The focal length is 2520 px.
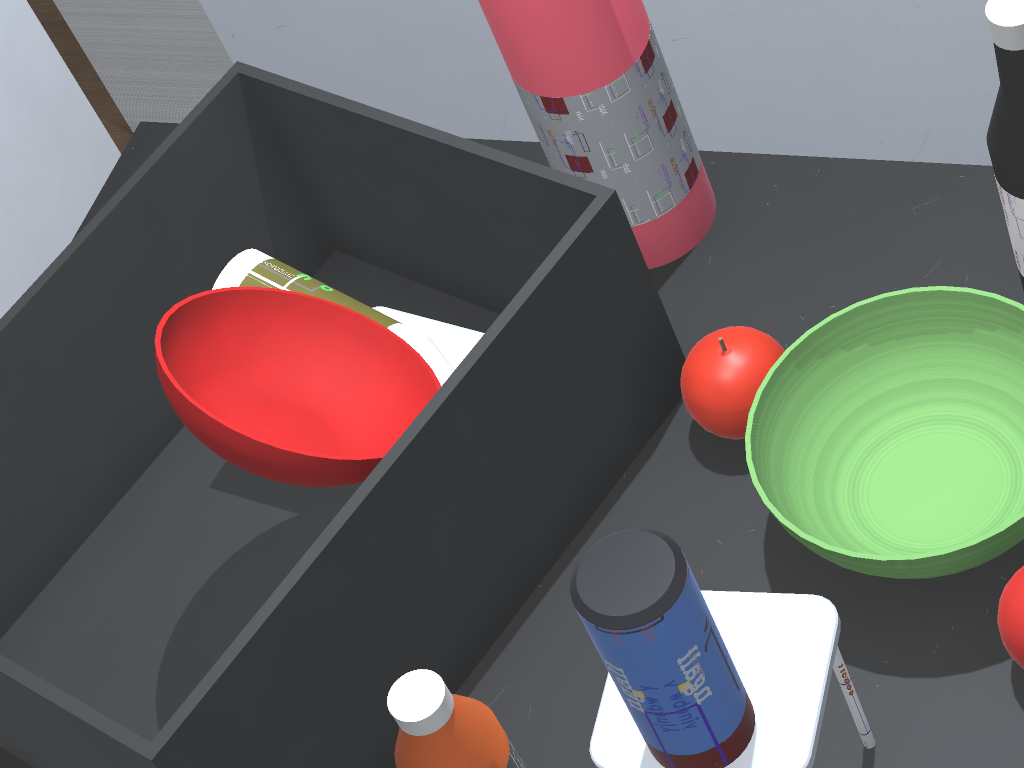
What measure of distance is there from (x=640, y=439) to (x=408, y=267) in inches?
8.84

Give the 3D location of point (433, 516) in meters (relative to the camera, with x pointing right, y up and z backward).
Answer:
(-0.042, -0.071, -1.343)

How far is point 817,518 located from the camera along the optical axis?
1384 millimetres

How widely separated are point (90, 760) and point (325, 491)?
10.36 inches

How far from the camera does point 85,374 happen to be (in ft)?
5.003

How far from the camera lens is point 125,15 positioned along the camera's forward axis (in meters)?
2.947

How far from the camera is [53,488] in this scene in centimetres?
153.5

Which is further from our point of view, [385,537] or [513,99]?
[513,99]

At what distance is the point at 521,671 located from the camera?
55.37 inches

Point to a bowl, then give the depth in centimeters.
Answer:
(898, 433), 142.1 centimeters

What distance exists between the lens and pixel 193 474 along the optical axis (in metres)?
1.577

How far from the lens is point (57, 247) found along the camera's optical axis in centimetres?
182.6

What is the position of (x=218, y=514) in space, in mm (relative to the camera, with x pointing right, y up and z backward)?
(-181, -80, -1549)

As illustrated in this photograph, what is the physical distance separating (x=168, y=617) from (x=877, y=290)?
0.467 metres

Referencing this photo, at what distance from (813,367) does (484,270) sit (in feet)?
0.769

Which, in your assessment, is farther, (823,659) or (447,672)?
(447,672)

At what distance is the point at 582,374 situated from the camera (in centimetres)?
140.8

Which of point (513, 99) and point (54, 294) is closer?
point (54, 294)
